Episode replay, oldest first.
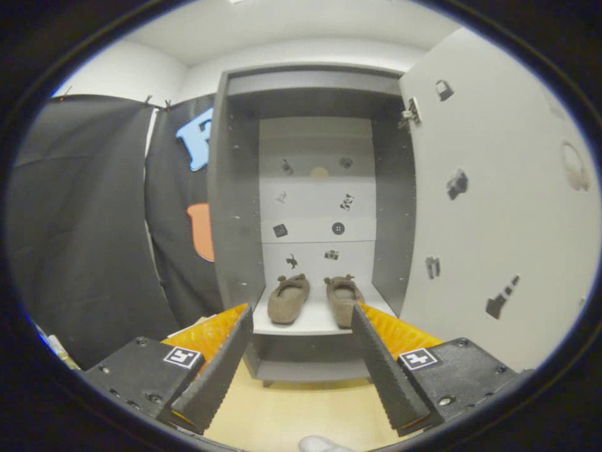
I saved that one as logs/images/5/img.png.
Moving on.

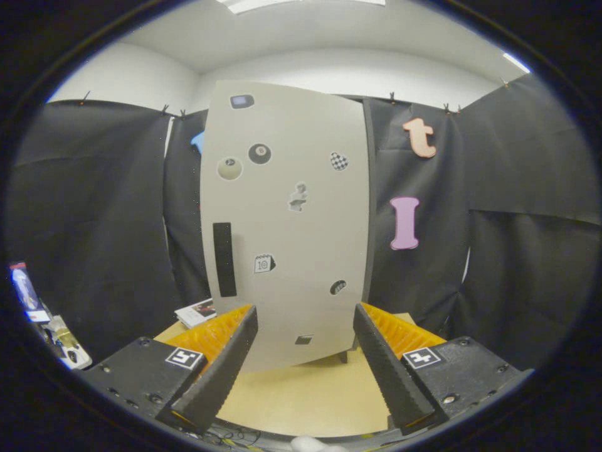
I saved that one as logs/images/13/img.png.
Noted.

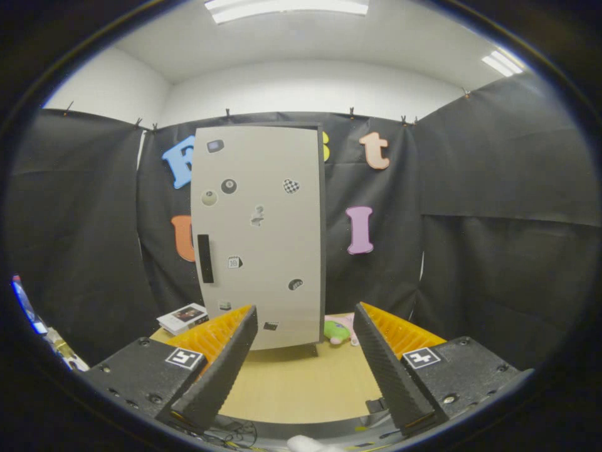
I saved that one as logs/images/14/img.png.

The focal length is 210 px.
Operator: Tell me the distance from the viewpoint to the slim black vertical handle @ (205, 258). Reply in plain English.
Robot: Depth: 521 mm.
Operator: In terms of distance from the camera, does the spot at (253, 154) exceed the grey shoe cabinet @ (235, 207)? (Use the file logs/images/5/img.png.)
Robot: yes
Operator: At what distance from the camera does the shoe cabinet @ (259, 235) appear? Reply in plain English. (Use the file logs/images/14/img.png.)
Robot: It's about 553 mm away.
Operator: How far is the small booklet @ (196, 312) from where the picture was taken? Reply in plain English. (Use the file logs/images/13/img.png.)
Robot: 727 mm from the camera.
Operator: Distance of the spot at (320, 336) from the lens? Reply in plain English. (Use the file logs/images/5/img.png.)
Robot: About 588 mm.
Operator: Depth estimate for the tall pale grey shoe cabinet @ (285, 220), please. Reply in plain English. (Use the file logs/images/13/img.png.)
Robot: 376 mm from the camera.
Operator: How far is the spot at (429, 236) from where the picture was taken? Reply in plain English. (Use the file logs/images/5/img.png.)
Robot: Roughly 297 mm from the viewpoint.
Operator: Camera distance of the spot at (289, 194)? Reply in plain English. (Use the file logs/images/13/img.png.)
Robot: Somewhere near 373 mm.
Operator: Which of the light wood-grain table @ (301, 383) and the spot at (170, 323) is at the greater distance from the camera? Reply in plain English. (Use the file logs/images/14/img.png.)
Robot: The spot at (170, 323) lies farther out.
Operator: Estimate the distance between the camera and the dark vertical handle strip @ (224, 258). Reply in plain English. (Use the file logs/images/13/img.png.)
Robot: 332 mm.
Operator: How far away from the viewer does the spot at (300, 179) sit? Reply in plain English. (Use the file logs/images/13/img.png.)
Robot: Roughly 378 mm from the viewpoint.
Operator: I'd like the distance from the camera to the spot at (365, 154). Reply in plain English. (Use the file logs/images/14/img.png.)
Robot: The spot at (365, 154) sits about 1154 mm away.
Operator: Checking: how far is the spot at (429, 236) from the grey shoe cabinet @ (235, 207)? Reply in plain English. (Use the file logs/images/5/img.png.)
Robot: It comes to 373 mm.
